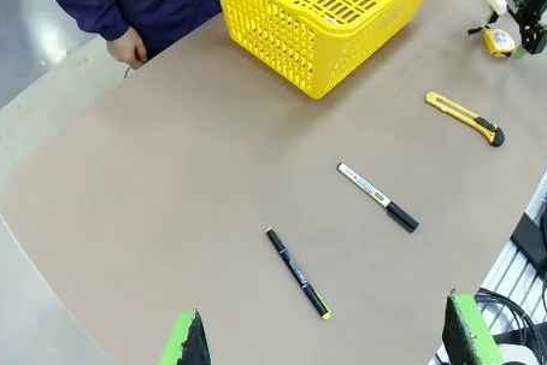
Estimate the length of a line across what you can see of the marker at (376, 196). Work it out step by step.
Real span ≈ 13.7 cm
Endpoints: (338, 164), (415, 228)
Apparent span = sqrt((415 - 338)^2 + (228 - 164)^2) = 100 px
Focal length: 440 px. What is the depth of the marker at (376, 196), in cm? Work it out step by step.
Depth = focal length * real span / apparent span = 440 * 13.7 / 100 = 60.3 cm
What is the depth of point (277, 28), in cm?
54.6
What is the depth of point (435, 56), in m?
0.724
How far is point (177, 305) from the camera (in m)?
0.499
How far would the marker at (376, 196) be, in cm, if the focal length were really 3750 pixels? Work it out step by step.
Depth = focal length * real span / apparent span = 3750 * 13.7 / 100 = 513.8 cm
